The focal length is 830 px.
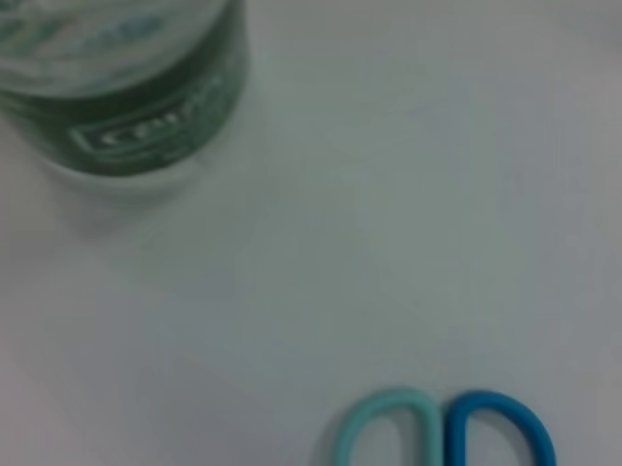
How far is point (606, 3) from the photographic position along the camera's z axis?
231mm

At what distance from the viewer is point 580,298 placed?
0.215m

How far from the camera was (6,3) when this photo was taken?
0.111m

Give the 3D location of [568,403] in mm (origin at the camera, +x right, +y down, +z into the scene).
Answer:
(63, 42, 211)

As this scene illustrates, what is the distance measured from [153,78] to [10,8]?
0.031m

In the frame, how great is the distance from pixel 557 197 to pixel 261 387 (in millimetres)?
90

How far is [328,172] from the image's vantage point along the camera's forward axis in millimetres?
219

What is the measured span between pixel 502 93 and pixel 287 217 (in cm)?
6.6

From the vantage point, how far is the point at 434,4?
0.228 metres

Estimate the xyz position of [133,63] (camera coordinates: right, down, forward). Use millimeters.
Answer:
(-28, -27, 131)

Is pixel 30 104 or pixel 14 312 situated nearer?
pixel 30 104

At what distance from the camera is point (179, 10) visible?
12.8cm

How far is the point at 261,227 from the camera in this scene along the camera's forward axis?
0.706 feet

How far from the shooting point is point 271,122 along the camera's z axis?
0.723 feet

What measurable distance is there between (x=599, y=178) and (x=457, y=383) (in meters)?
0.065

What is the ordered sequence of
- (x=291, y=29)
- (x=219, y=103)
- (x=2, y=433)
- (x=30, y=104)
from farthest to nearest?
1. (x=291, y=29)
2. (x=2, y=433)
3. (x=219, y=103)
4. (x=30, y=104)

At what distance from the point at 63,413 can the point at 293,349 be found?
0.059 metres

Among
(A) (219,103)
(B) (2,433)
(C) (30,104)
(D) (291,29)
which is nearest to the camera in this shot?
(C) (30,104)

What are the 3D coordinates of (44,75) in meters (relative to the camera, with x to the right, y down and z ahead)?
(-0.041, -0.024, 0.127)

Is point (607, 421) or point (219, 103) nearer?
point (219, 103)

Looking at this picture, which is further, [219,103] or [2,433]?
[2,433]

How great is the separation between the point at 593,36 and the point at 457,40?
36 mm

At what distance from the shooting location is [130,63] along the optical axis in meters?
0.131
